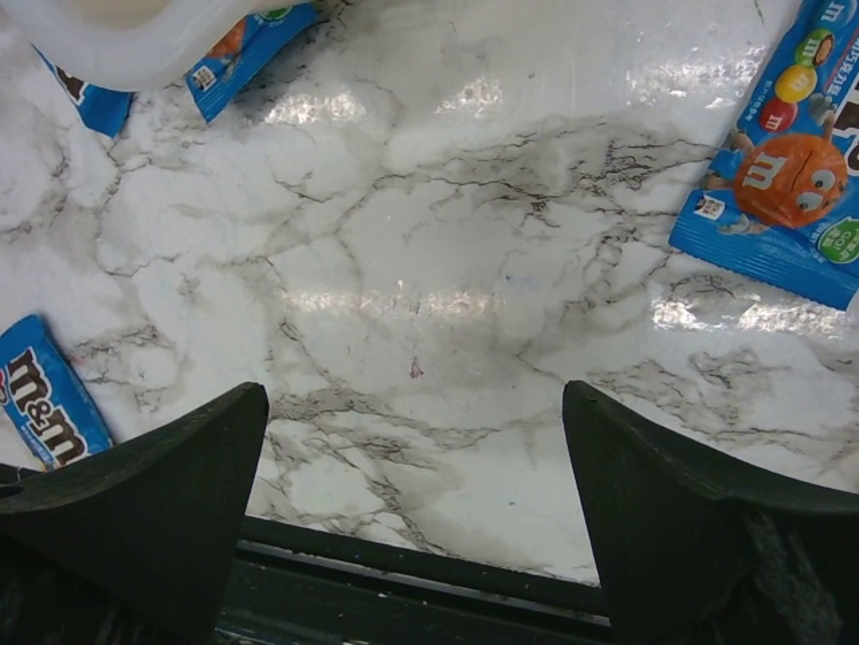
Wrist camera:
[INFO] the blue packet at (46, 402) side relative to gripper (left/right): Left
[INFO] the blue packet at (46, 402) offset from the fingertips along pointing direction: 9 centimeters
